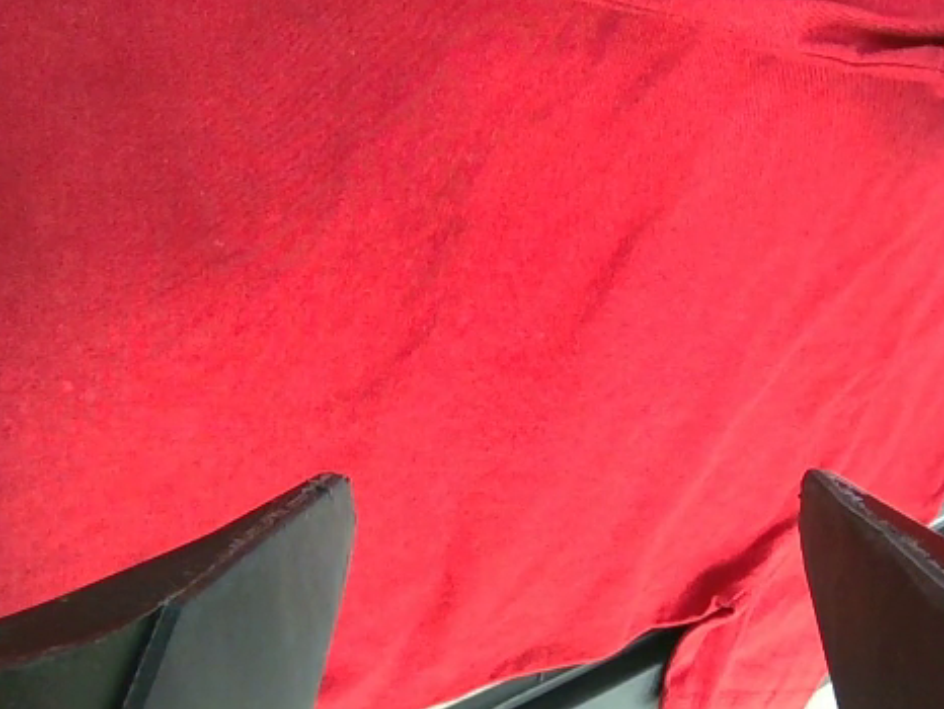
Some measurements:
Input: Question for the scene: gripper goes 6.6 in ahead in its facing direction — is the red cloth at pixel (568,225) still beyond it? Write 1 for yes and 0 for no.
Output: 0
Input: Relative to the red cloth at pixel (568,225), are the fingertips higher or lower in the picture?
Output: lower
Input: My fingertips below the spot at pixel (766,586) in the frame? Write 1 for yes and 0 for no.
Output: 0
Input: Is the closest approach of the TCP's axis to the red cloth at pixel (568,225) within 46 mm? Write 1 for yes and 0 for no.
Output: 1
